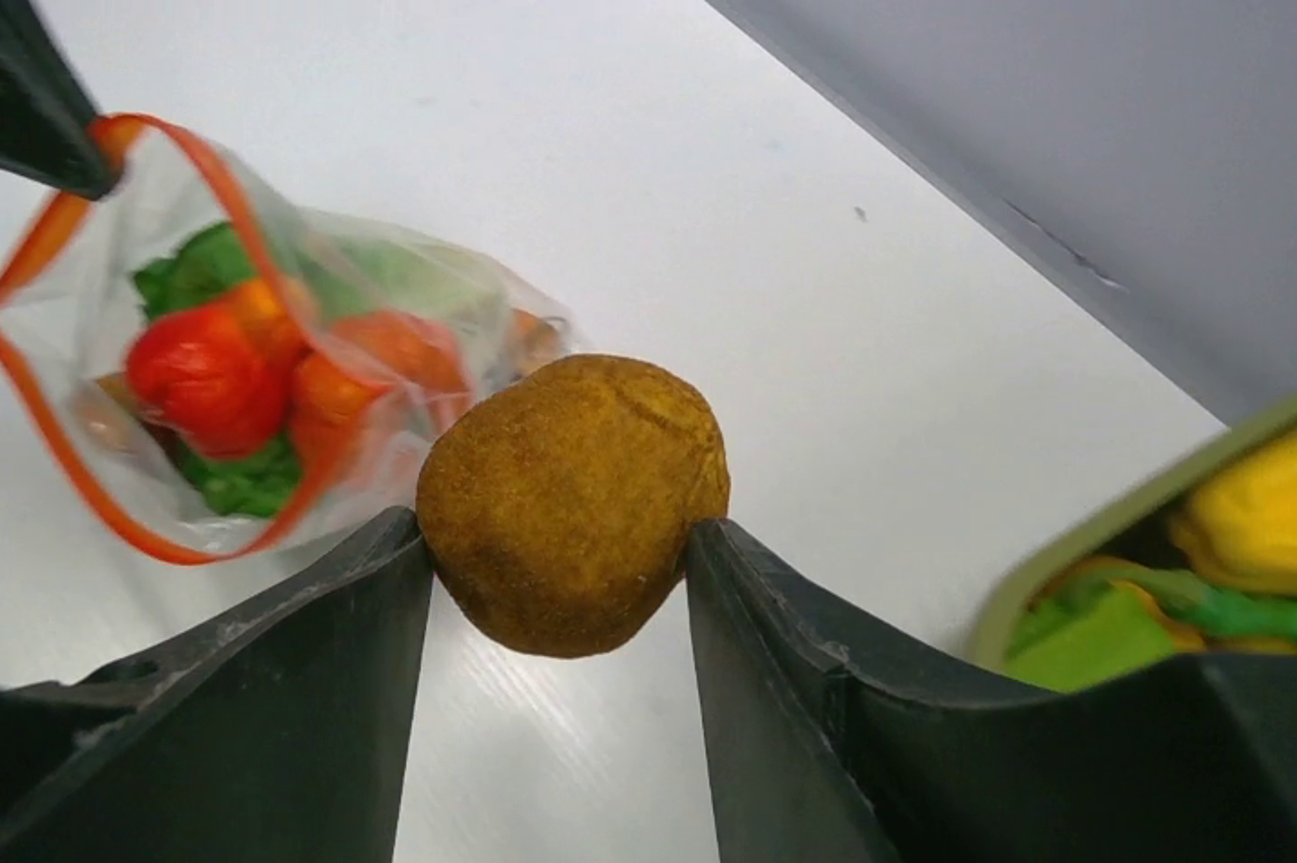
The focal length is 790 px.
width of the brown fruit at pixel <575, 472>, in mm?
56 millimeters
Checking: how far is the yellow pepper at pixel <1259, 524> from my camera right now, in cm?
31.3 centimeters
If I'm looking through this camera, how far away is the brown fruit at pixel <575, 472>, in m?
0.128 meters
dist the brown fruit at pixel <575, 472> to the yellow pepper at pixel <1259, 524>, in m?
0.335 meters
